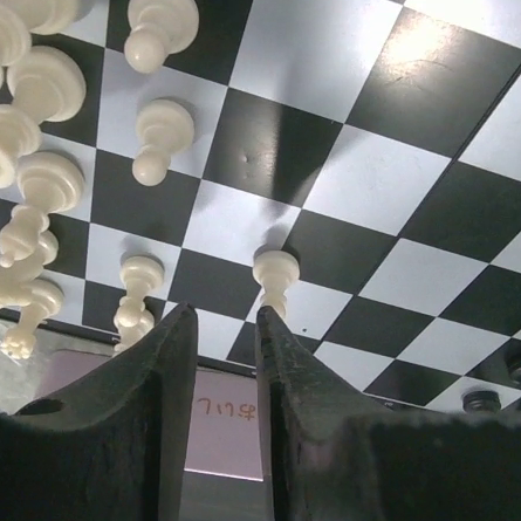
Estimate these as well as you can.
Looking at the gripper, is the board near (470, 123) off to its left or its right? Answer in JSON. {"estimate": "right"}
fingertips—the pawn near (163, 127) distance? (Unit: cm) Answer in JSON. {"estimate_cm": 5.5}
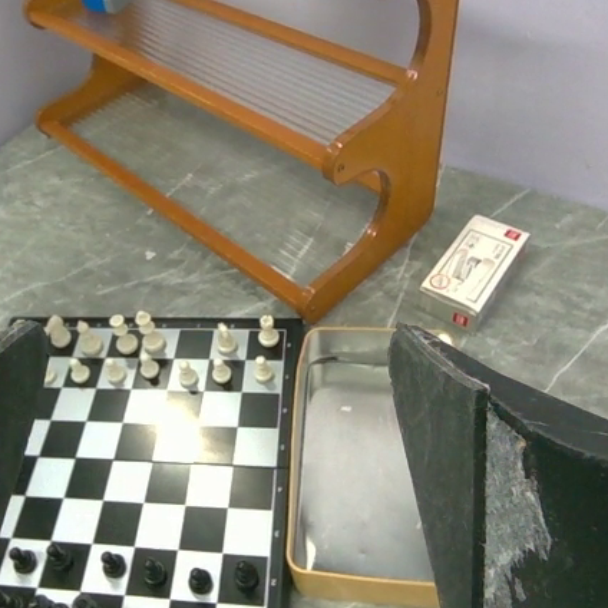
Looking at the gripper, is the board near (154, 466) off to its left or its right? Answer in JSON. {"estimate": "left"}
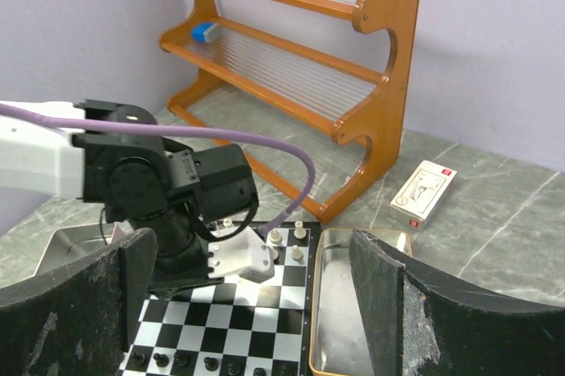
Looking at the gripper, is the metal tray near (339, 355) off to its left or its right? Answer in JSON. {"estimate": "right"}
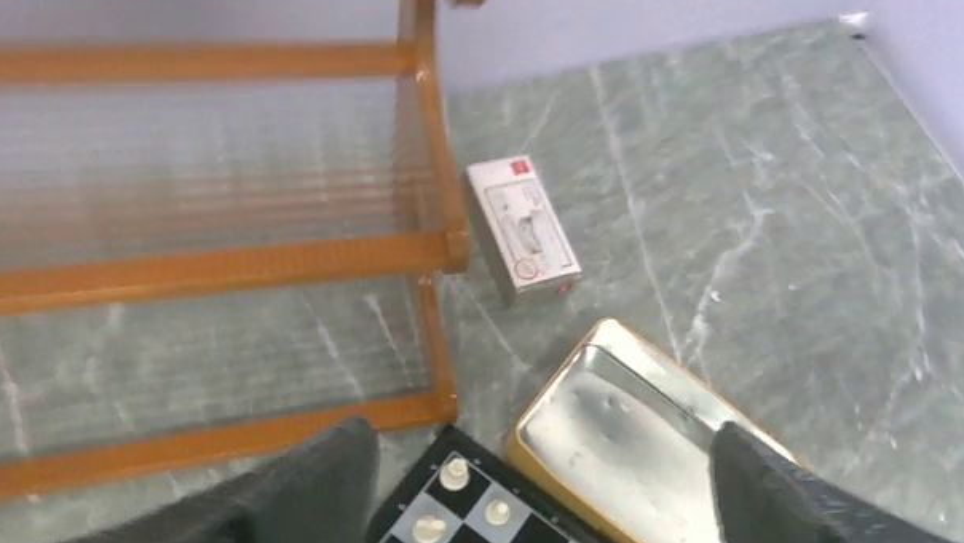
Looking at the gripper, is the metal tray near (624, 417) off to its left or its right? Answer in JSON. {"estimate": "right"}
